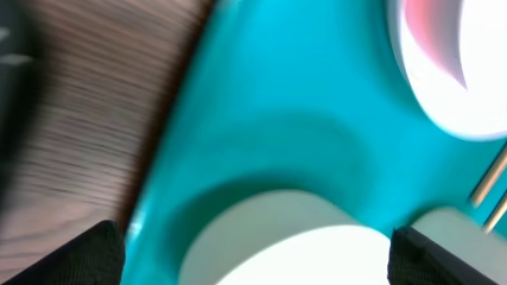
Could you tell me how far to the left or right the teal tray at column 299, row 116 is from the fingers? Answer in a sentence.
Answer: Lining my fingers up with the teal tray takes a sideways move of 2.2 cm right.
How much does the wrist need to advance for the fingertips to be even with the teal tray? Answer in a sentence.
Answer: Ignoring sideways offset, the teal tray is ahead of the fingertips along the gripper's axis by 10.1 cm.
